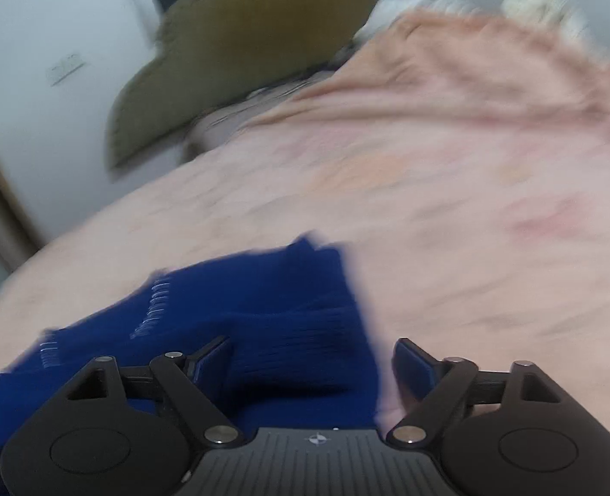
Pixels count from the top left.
[INFO] the spot at (x=535, y=45)/the spot at (x=414, y=174) farther from lens: The spot at (x=535, y=45)
[INFO] distance camera to the spot at (x=283, y=82): 51.7 inches
[INFO] the spot at (x=528, y=286) observed depth: 5.8 inches
